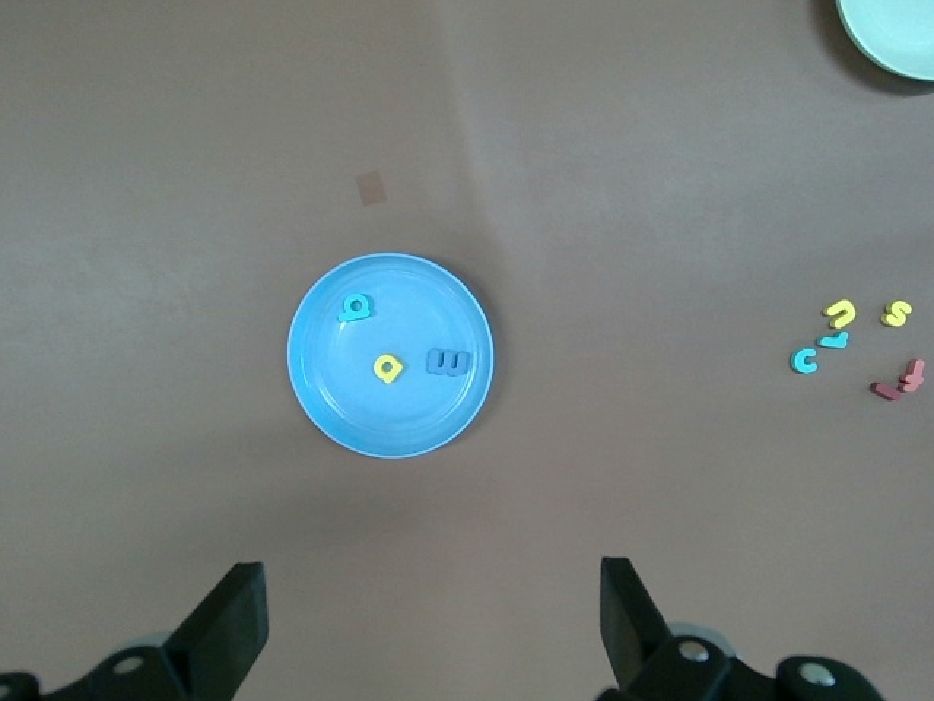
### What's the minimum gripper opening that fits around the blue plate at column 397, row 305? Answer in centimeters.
19.8 cm

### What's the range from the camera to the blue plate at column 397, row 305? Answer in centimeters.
55.4 cm

